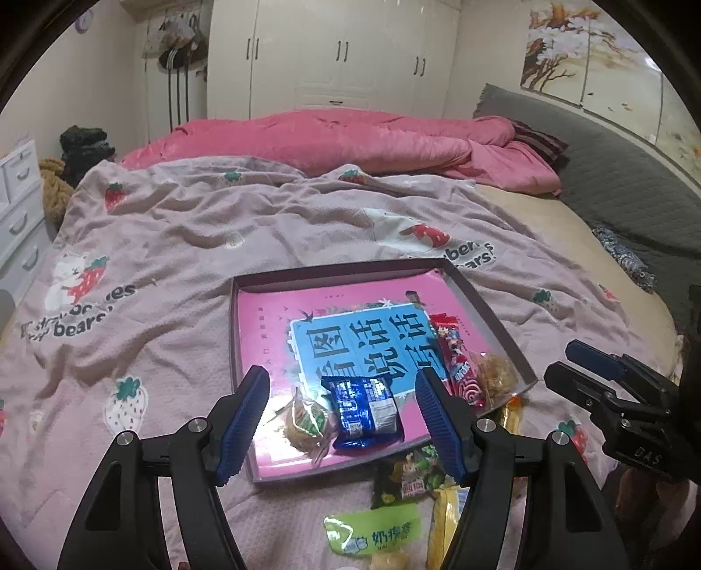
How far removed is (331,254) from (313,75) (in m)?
2.406

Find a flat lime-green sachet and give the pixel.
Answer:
(373, 533)

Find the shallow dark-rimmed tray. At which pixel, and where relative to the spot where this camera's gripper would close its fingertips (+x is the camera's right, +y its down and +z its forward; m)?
(482, 303), offset (0.181, -0.031, 0.194)

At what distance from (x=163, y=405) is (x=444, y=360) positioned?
29.7 cm

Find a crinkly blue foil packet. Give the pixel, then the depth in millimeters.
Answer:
[366, 410], 208 millimeters

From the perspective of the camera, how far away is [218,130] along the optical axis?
65.4 cm

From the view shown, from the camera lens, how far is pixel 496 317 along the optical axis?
0.996 ft

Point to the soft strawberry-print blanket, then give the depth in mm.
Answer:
(175,263), 318 mm

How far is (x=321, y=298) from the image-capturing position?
32.8 centimetres

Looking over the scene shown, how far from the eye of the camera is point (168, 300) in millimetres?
276

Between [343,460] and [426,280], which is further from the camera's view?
[426,280]

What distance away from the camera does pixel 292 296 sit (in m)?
0.323

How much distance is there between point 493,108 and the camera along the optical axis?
144.1 centimetres

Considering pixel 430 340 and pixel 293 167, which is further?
pixel 293 167

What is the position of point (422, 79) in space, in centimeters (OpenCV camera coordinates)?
(78.5, -224.7, 197.9)

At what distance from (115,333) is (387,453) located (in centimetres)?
29.8

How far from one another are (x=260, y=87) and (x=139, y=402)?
256.5cm

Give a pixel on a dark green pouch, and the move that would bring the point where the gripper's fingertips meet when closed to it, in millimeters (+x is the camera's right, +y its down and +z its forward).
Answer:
(410, 476), offset (50, 99, 40)

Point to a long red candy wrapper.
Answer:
[456, 364]

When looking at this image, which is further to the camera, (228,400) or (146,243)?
(146,243)

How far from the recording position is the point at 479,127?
3.804 ft

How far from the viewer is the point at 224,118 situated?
185.2 centimetres

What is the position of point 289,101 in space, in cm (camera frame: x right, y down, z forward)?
(-50.5, -179.8, 192.5)
